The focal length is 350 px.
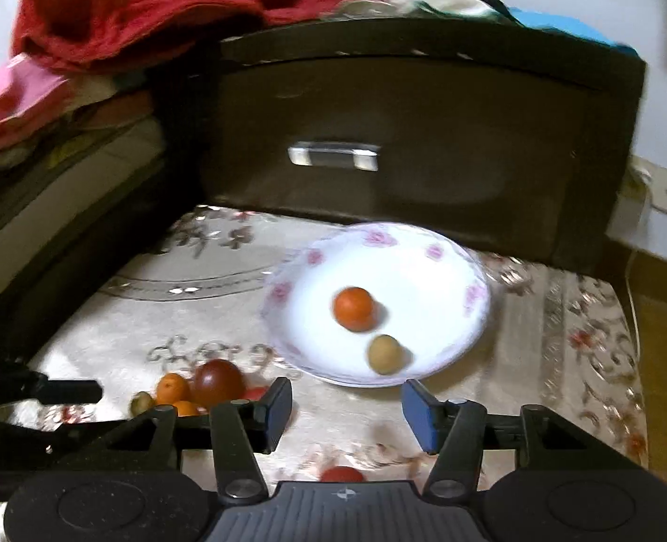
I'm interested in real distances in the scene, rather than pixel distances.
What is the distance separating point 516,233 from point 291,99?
259mm

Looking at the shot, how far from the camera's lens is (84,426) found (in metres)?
0.147

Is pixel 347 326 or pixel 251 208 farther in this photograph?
pixel 251 208

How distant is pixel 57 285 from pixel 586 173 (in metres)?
0.569

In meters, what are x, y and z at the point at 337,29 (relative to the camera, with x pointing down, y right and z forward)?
(-0.214, 0.001, 0.255)

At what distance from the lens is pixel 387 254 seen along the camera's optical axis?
33.3cm

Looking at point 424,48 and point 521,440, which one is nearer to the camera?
point 521,440

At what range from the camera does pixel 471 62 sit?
8.97 inches

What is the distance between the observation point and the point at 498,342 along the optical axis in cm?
25.2

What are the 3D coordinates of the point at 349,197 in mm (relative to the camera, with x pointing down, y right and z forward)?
(-79, 17, 373)

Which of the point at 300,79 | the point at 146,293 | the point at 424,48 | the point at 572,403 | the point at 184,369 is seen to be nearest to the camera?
the point at 572,403

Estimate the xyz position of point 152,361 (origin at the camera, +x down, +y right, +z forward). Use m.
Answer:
(0.080, -0.170, 0.285)

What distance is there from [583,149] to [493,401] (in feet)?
0.712

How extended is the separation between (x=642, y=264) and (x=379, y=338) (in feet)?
2.387

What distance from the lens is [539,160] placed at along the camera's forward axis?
0.250 meters

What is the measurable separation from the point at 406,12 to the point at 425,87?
3.68 inches

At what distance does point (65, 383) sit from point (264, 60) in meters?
0.331

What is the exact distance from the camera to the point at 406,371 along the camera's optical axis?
0.747ft

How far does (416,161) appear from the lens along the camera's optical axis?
1.022ft

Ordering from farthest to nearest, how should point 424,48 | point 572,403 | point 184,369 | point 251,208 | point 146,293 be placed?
1. point 251,208
2. point 146,293
3. point 184,369
4. point 424,48
5. point 572,403

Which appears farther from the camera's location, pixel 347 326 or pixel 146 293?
pixel 146 293

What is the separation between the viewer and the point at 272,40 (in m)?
0.284

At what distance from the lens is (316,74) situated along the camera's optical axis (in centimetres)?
29.5
